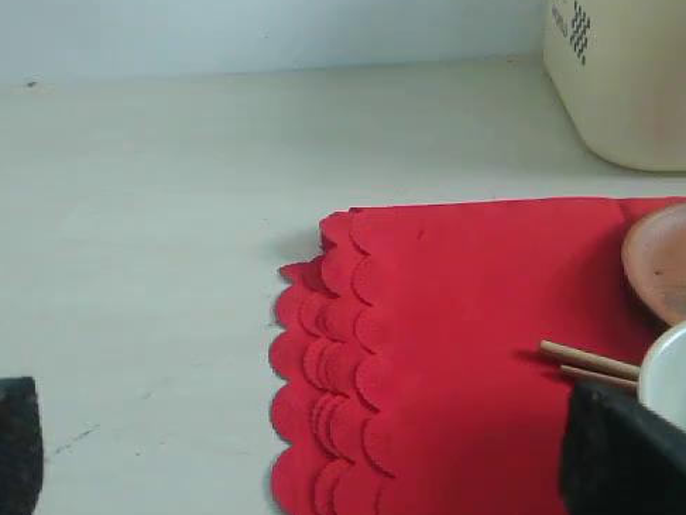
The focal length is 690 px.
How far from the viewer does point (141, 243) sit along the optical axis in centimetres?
40.2

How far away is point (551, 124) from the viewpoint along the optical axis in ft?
1.643

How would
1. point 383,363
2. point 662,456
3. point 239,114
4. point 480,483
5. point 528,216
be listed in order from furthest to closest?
point 239,114 > point 528,216 > point 383,363 > point 480,483 > point 662,456

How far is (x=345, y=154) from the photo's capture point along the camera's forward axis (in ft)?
1.567

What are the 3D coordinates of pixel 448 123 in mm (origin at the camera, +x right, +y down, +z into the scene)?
(76, -98, 510)

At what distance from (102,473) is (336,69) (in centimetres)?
40.9

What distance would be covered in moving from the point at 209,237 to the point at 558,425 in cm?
21.6

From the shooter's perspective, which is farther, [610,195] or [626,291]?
[610,195]

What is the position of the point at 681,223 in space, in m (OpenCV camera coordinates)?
(0.174, -0.018, 0.373)

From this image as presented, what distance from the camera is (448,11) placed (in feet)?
1.885

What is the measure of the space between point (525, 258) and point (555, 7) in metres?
0.247

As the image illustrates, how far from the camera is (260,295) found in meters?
0.362

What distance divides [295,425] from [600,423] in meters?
0.199

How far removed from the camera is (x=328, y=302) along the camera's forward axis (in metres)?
0.352

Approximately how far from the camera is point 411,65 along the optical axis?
595 mm

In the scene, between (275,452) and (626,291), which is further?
(626,291)

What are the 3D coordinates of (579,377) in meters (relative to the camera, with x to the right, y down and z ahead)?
(0.102, 0.052, 0.310)

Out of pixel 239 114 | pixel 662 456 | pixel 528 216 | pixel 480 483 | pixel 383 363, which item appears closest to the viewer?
pixel 662 456

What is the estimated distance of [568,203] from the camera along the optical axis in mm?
413

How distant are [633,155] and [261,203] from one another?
0.230 meters

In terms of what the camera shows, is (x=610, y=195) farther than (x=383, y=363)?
Yes

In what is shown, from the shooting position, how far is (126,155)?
0.484 m

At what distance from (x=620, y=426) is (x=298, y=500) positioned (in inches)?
7.27
